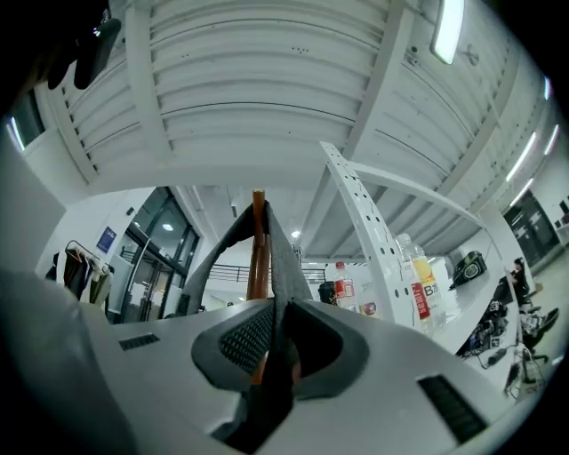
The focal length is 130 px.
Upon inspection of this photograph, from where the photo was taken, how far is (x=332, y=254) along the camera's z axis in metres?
0.771

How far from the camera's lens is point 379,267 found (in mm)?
153

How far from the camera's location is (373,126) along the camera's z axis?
845mm

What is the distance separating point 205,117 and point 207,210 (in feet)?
13.050

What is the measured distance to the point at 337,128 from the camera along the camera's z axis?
1.034 m

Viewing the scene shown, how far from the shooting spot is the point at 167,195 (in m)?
3.275

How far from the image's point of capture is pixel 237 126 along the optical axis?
1.008m

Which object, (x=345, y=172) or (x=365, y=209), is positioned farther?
(x=345, y=172)

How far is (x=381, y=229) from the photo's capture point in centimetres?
19.0

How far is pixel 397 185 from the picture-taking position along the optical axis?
13.36 inches

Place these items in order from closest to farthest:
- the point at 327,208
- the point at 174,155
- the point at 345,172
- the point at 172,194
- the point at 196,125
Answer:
1. the point at 345,172
2. the point at 327,208
3. the point at 196,125
4. the point at 174,155
5. the point at 172,194

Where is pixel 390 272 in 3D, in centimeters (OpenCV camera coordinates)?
(14.1, 5.8, 14.5)

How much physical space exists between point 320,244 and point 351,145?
3.443 feet

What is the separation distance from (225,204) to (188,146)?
3.284m

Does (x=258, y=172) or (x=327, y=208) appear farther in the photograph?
(x=258, y=172)

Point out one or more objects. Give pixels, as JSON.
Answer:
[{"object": "pole", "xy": [259, 240]}, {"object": "grey strap", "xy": [276, 266]}]

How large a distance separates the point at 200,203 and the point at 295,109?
13.427 feet

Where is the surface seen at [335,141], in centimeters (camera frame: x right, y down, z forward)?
(50.8, -85.0, 113.9)
